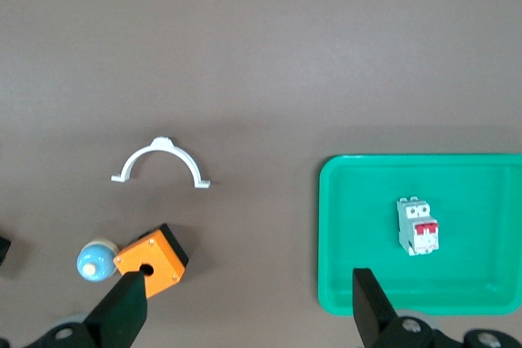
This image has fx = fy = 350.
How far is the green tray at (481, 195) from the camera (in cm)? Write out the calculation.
Physical size ≈ 26.0 cm
Opposite edges: (428, 154), (428, 313)
Apparent size = 313 − 154 = 159 px
Depth = focal length × physical size ÷ apparent size = 350 × 26.0 ÷ 159 = 57.2 cm
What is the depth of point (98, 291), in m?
0.591
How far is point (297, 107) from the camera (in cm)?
54.2
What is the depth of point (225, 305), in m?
0.594
